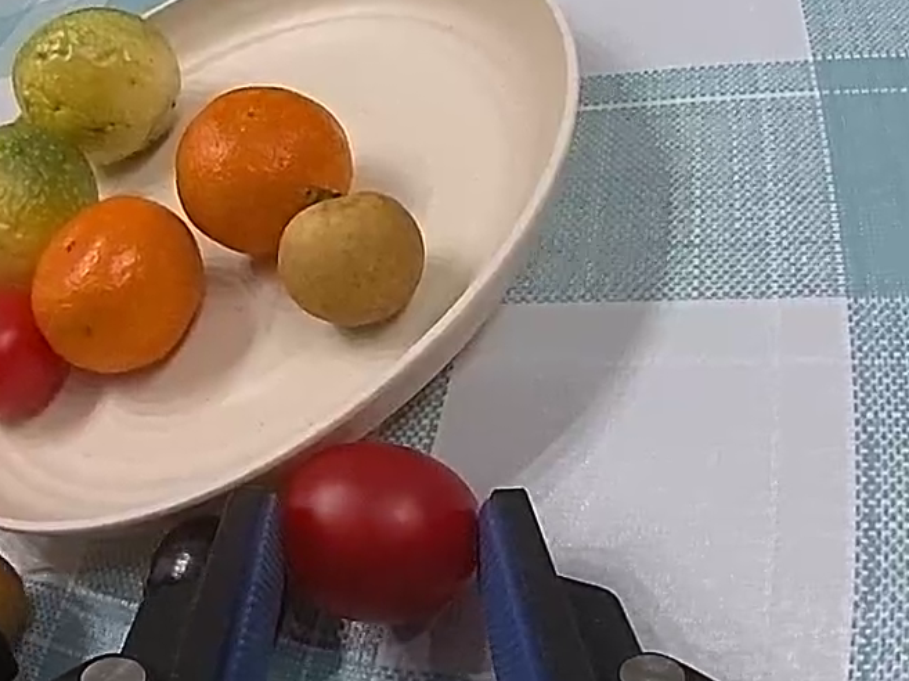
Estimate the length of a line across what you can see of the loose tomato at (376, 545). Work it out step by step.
Actual span ≈ 3.0 cm
Edge pixels: (374, 625), (380, 444)
Span in pixels = sqrt((380 - 374)^2 + (625 - 444)^2) = 181 px
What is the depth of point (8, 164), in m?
0.215
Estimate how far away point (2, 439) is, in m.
0.207
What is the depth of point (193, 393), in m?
0.196
